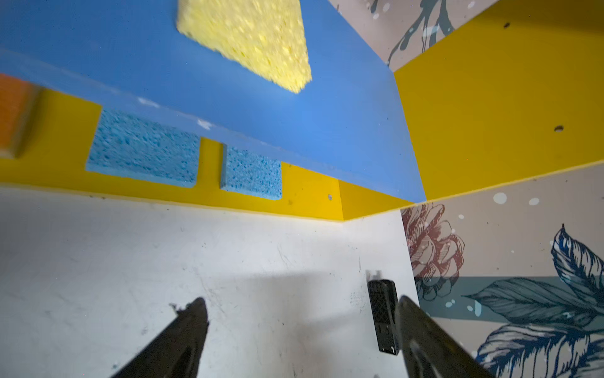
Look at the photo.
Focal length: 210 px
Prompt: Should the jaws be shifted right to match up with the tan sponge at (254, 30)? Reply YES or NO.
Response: NO

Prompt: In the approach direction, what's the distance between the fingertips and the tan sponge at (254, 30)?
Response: 7.6 centimeters ahead.

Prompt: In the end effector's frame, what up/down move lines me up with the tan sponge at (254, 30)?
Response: It's 10.6 centimeters up.

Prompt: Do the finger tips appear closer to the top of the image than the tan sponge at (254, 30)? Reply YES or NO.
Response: NO.

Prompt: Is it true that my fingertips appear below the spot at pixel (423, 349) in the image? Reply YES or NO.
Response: NO.

